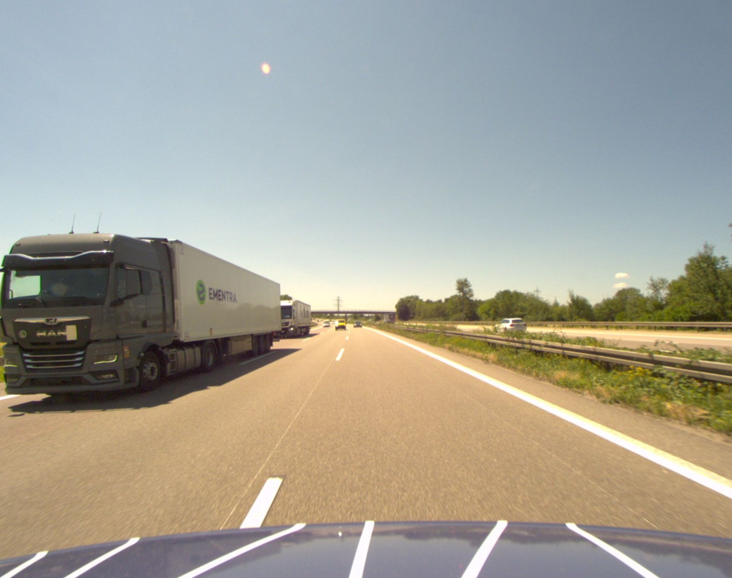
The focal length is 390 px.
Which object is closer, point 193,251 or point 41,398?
point 41,398

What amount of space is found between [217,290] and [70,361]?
5.93 meters

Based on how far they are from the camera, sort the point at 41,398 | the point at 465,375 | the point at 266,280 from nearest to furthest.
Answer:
the point at 41,398 → the point at 465,375 → the point at 266,280

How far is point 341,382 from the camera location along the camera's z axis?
10453 millimetres

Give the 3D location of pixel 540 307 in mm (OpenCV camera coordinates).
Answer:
(27248, 3067, 60954)

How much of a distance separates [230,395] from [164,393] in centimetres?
199

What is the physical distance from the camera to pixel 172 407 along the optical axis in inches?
316

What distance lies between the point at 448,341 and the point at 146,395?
15.7 meters

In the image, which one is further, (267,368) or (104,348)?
(267,368)

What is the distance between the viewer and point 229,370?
14.3m

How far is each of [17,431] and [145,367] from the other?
286 centimetres

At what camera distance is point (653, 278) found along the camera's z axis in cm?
4307

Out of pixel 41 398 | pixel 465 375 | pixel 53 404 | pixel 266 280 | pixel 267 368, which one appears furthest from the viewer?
pixel 266 280

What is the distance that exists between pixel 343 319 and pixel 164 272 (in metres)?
60.5

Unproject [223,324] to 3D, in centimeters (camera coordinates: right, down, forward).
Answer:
(-520, 135, 1424)

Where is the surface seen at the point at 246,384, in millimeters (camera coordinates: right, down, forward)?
(-3363, 2698, 10842)

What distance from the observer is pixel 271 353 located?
20.9m

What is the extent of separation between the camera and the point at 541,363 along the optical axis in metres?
11.4

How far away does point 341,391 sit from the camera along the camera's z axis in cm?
889

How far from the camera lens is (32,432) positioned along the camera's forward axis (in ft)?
21.0

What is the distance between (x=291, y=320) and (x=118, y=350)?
103 feet

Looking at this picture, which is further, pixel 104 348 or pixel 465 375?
pixel 465 375

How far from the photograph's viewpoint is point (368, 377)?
36.5 feet
